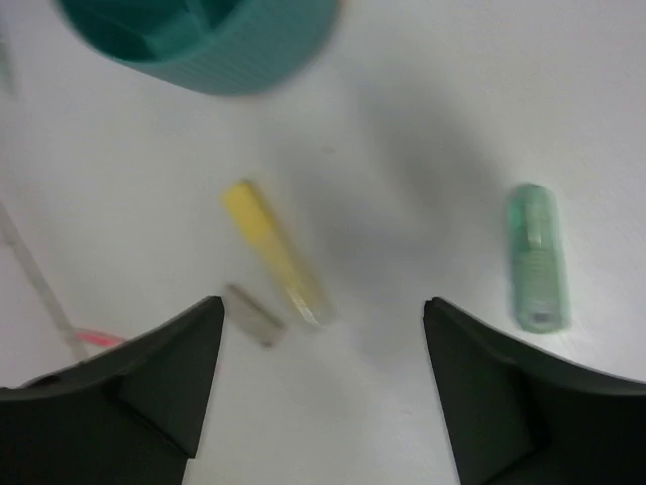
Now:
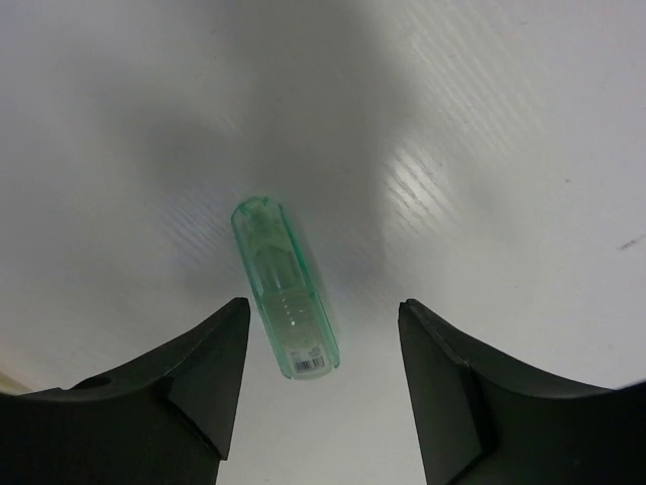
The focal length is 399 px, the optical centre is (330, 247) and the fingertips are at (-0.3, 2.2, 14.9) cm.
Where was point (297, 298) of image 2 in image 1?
[542, 259]
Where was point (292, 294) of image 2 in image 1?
[539, 255]
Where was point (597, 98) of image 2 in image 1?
out of view
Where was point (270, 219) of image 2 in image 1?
[532, 199]
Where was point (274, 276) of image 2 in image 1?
[528, 240]
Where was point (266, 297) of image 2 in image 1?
[518, 255]
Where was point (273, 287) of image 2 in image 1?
[525, 248]
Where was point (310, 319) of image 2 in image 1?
[550, 278]
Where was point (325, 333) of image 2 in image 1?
[561, 293]
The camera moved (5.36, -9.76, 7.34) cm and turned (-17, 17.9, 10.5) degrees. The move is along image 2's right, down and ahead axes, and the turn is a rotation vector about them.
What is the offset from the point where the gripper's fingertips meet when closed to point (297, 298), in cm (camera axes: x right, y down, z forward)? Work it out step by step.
Match in image 1: (542, 259)
Lens distortion: small
Without the rotation = (542, 259) rotated by (17, -17.9, -10.5) degrees = (395, 117)
Disparity in y = 117 - 298 = -181 px
Pixels from centre = 117 - 247 = -130 px
Depth = (focal length * move down - pixels from centre * move ahead) / disparity = (399 * (-9.76) - (-130) * 7.34) / (-181) = (-3894.24 - (-954.2)) / (-181) = -2940.04 / (-181) = 16.2 cm
Right of the camera = (x - centre x) * depth / focal length = (297 - 330) * 16.2 / 399 = -1.3 cm
Down from the camera = (y - centre y) * depth / focal length = (298 - 247) * 16.2 / 399 = 2.1 cm
From the fingertips = (right, down, depth) - fingertips = (-1.3, 2.1, 16.2) - (-0.3, 2.2, 14.9) = (-1.0, -0.1, 1.3) cm
If I closed now, would that point be between the fingertips? maybe
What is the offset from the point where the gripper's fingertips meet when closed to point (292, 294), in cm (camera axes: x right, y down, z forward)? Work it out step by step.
Match in image 1: (539, 255)
Lens distortion: small
Without the rotation = (539, 255) rotated by (17, -17.9, -10.5) degrees = (392, 113)
Disparity in y = 113 - 294 = -181 px
Pixels from centre = 113 - 247 = -134 px
Depth = (focal length * move down - pixels from centre * move ahead) / disparity = (399 * (-9.76) - (-134) * 7.34) / (-181) = (-3894.24 - (-983.56)) / (-181) = -2910.68 / (-181) = 16.1 cm
Right of the camera = (x - centre x) * depth / focal length = (292 - 330) * 16.1 / 399 = -1.5 cm
Down from the camera = (y - centre y) * depth / focal length = (294 - 247) * 16.1 / 399 = 1.9 cm
From the fingertips = (right, down, depth) - fingertips = (-1.5, 1.9, 16.1) - (-0.3, 2.2, 14.9) = (-1.2, -0.3, 1.2) cm
If I closed now, would that point be between the fingertips? maybe
